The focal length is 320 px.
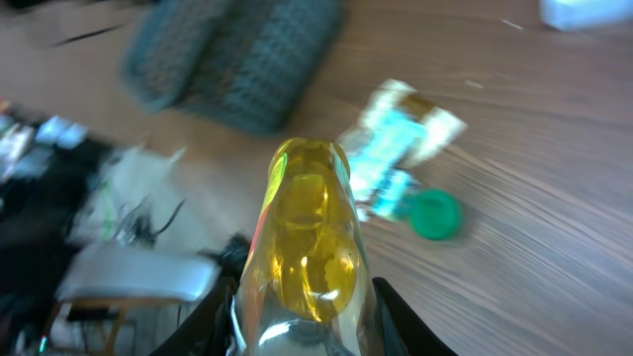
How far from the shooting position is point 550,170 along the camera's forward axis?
1.361ft

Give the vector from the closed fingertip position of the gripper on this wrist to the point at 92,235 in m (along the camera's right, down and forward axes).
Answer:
(-0.269, 0.037, 0.292)

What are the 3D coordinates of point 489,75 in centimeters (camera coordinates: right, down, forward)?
(27.3, -15.7, 49.5)

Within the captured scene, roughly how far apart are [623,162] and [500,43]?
24.1cm

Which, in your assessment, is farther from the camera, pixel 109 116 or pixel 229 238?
pixel 109 116

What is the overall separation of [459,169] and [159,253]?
45.5cm

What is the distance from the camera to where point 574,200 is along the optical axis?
392mm

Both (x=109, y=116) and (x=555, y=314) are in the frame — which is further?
(x=109, y=116)

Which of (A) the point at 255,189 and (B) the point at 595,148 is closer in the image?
(B) the point at 595,148

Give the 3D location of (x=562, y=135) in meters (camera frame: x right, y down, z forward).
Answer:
(0.327, -0.054, 0.418)

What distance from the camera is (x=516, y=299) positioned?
399 millimetres

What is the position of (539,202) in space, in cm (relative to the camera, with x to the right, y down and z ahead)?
(29.3, 3.3, 41.3)

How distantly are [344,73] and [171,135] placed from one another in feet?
1.978

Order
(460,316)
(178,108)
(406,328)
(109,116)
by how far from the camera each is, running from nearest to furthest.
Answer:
(406,328)
(460,316)
(178,108)
(109,116)

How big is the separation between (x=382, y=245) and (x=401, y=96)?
10.31 inches

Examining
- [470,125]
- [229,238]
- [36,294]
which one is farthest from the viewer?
[229,238]

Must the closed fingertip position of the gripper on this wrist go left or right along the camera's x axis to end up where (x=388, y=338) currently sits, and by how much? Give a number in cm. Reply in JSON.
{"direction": "right", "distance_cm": 1.6}

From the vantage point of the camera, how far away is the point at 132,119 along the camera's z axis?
2.912ft

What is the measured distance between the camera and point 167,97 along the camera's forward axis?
507 millimetres

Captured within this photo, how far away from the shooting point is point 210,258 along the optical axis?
1.672 feet

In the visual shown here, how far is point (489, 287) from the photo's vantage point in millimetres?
419

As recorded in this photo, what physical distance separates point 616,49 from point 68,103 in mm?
1058

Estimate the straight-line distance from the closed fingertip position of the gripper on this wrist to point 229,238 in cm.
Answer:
67.6

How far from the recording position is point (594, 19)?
423mm

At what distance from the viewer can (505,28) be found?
50.0cm

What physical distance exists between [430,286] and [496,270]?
90 millimetres

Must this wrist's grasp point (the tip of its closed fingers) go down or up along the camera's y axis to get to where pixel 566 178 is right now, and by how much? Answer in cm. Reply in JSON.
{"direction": "up", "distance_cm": 3.2}
